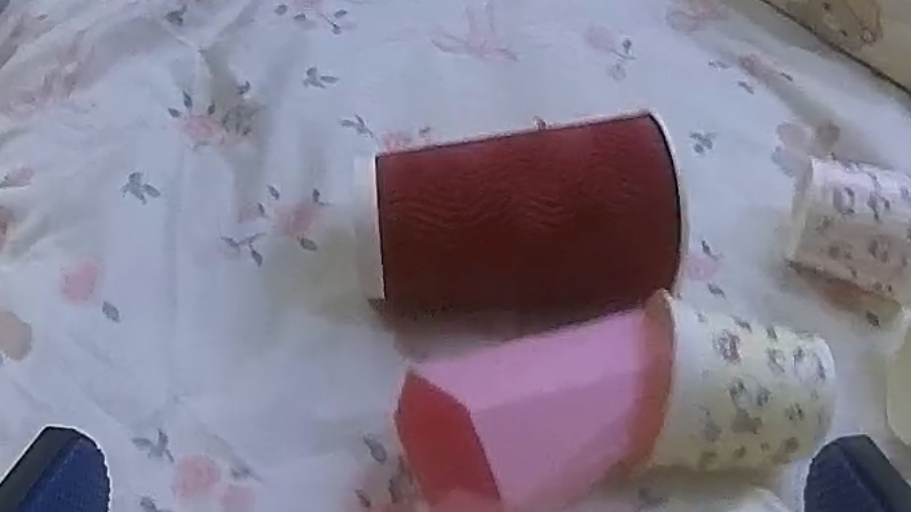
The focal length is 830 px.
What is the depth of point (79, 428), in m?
0.281
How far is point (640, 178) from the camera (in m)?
0.317
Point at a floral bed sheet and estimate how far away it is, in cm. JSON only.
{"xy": [208, 40], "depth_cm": 44.6}
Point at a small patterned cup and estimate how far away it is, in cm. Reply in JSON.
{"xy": [864, 215], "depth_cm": 36.2}
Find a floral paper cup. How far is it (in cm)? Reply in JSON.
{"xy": [743, 397], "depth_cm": 27.9}
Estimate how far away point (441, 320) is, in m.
0.348
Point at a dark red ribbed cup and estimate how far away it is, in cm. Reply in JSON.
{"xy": [528, 231], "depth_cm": 31.5}
